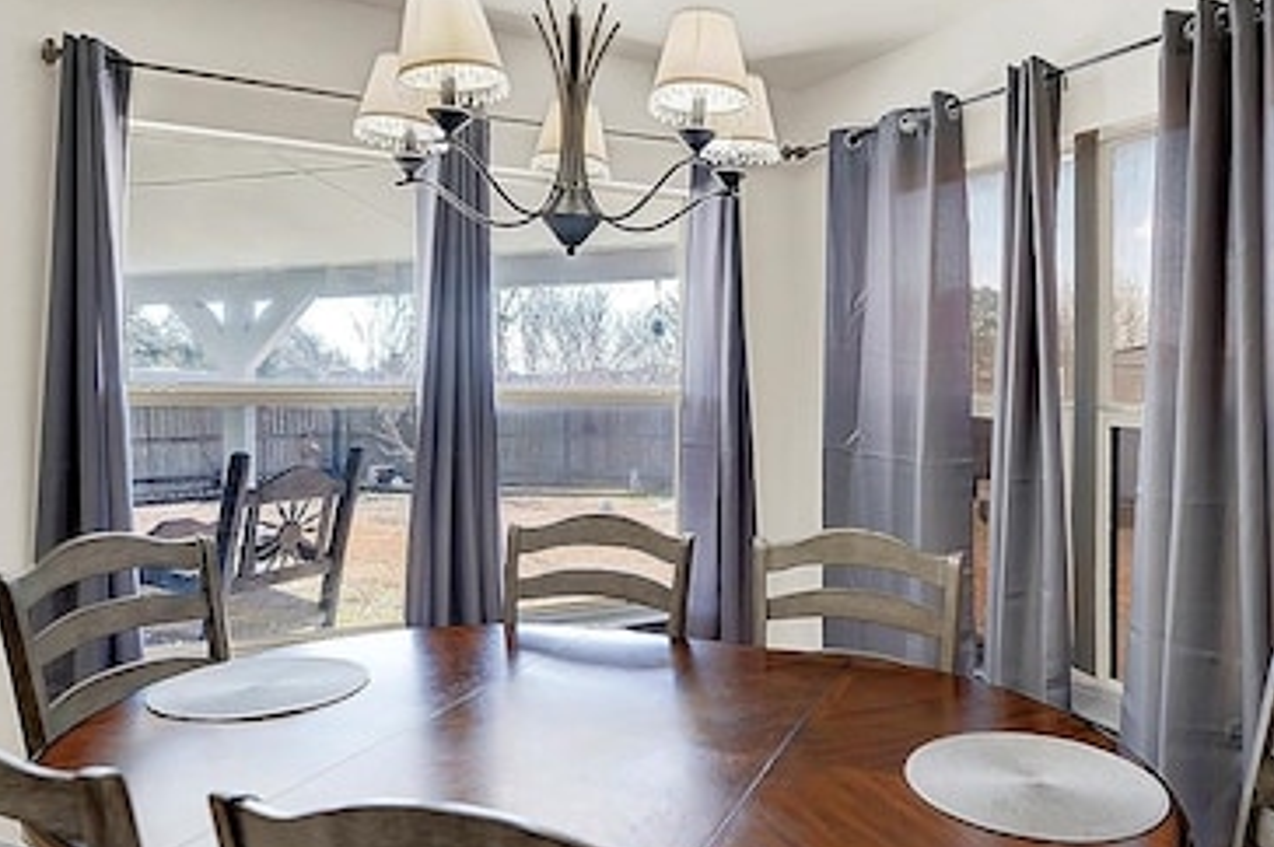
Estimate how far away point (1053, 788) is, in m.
1.491
